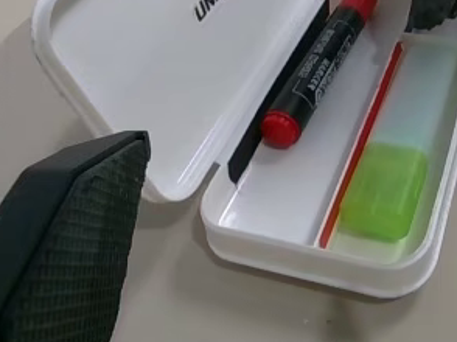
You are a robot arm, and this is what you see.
Prompt: Measure the width of the green highlighter from the image.
Response: Roughly 2.7cm

Prompt: How far from the red marker at x=299, y=100 is the green highlighter at x=384, y=191?
Response: Roughly 5.9cm

Prompt: The green highlighter — depth?
Response: Roughly 22.9cm

Prompt: At what distance from the camera does the red marker appear?
Response: Roughly 26.3cm

